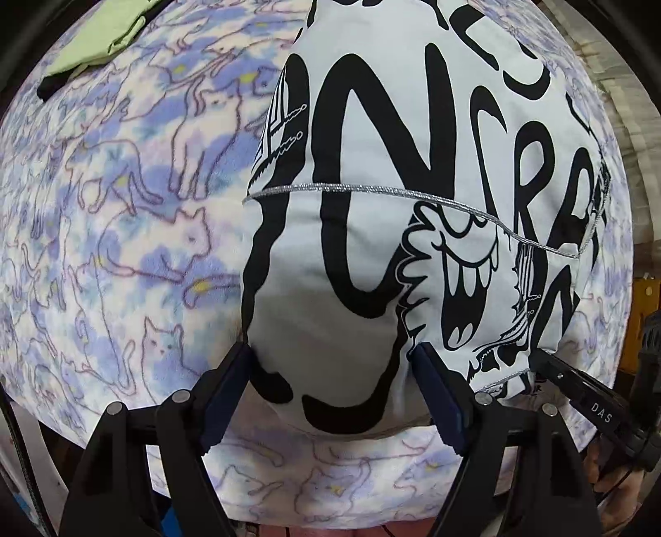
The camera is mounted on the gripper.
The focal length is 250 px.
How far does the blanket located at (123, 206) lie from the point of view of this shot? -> 0.161 m
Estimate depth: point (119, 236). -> 0.163 m
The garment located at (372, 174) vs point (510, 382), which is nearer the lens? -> the garment located at (372, 174)
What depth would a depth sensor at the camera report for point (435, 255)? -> 0.093 m
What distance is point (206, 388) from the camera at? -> 0.072 m
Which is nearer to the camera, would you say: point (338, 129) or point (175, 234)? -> point (338, 129)
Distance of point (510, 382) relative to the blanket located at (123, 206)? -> 0.346 m
